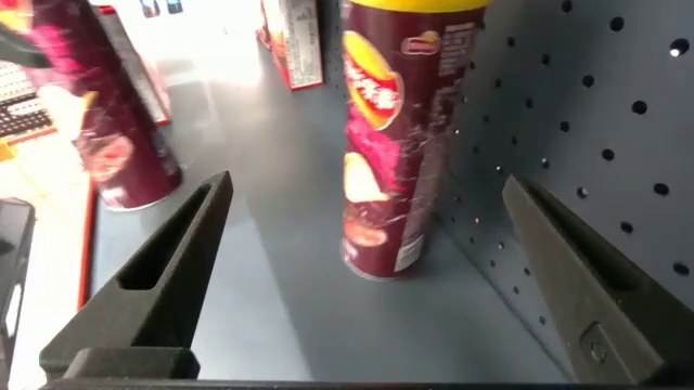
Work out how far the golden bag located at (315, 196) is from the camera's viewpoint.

I can't find the golden bag in this picture.

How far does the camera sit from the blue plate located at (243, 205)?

This photo doesn't show any blue plate.

Point to any standing can, then give the depth in centimetres.

(392, 141), 18.3 cm

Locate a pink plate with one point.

I can't tell, because I don't see any pink plate.

